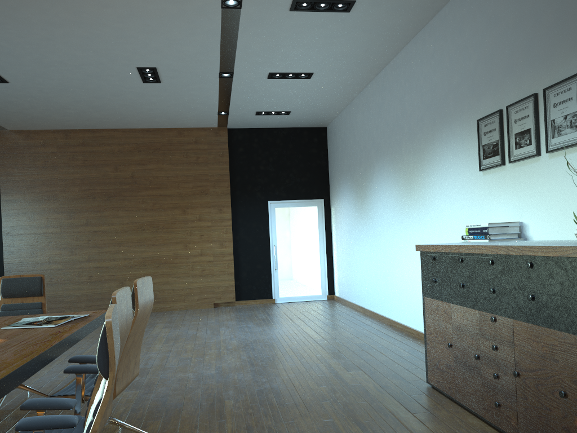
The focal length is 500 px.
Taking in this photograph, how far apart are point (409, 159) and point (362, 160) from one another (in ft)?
6.73

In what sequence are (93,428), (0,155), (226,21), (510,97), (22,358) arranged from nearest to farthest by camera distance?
1. (93,428)
2. (22,358)
3. (510,97)
4. (226,21)
5. (0,155)

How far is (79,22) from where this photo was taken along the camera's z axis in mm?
5254

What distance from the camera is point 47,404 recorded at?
2.16 meters

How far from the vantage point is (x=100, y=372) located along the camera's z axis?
1.57 metres

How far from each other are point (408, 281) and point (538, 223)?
2.79 metres

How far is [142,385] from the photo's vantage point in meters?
4.79

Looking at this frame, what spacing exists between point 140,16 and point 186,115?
4.06 m

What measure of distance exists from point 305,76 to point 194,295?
5042 mm

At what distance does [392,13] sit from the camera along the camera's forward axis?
17.6 ft

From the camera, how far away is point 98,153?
995 cm

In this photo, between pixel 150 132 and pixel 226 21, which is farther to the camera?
pixel 150 132

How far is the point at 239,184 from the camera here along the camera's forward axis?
34.3ft

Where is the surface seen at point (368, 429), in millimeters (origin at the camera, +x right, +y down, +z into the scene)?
(553, 1307, 3440)

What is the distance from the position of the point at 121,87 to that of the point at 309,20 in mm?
3351

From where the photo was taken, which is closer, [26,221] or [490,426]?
[490,426]

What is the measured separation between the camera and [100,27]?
17.7 feet

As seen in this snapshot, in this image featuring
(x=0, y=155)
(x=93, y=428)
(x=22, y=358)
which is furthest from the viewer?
(x=0, y=155)

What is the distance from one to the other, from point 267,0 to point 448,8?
188 cm

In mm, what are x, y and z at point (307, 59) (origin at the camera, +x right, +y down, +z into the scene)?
(251, -2395, 6643)

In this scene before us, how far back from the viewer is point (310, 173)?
1068 cm

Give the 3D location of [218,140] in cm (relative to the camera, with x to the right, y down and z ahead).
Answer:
(-145, -204, 1030)

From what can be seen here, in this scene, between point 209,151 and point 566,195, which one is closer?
point 566,195
